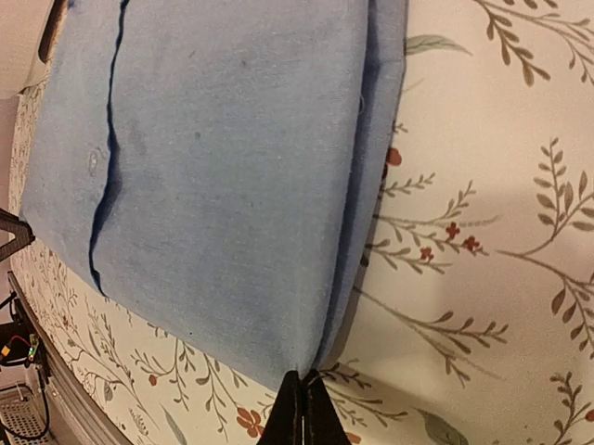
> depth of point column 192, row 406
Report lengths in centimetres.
Roughly 14.3 cm.
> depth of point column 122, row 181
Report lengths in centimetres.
Roughly 15.0 cm.
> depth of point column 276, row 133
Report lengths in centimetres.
Roughly 10.0 cm.
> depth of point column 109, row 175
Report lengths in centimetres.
Roughly 15.8 cm.
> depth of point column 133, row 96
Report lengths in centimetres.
Roughly 14.2 cm.
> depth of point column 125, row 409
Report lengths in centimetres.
Roughly 19.0 cm.
